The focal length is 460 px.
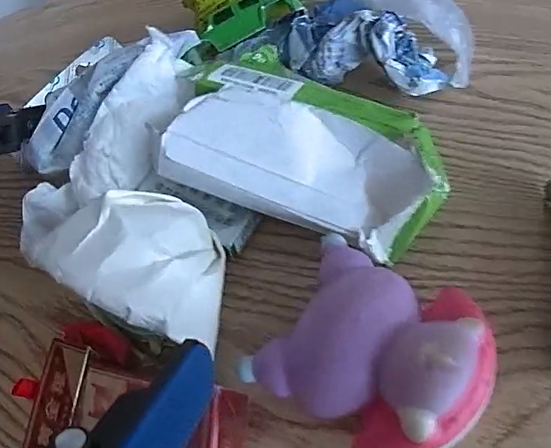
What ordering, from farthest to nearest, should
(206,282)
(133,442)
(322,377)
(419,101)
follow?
(419,101) → (206,282) → (322,377) → (133,442)

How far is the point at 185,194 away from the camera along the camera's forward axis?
7.92 inches

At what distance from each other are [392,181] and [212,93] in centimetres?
8.2

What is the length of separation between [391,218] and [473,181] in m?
0.05

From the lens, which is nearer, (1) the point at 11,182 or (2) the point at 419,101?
(2) the point at 419,101

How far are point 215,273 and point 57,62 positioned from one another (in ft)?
1.10

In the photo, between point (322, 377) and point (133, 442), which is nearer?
point (133, 442)

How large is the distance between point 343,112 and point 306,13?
0.330 ft

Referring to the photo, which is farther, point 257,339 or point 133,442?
point 257,339

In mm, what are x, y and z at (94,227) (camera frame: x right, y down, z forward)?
(-61, 1, 145)

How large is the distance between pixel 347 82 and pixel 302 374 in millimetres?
170

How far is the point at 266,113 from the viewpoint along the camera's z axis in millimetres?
176

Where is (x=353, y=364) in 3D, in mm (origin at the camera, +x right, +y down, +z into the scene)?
(22, 41, 128)

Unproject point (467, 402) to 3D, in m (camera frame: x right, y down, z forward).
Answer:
(0.051, 0.050, 0.112)

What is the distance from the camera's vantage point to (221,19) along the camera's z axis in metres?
0.25

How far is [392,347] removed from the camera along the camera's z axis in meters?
0.12

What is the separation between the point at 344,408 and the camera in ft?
0.43

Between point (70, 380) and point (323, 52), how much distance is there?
19.0cm

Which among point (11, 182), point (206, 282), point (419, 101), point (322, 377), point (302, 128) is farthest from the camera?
point (11, 182)

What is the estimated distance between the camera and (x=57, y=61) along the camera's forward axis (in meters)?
0.38

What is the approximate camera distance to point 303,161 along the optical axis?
0.569 ft

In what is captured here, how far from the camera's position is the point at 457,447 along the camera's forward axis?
0.438ft

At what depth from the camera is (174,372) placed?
3.89 inches
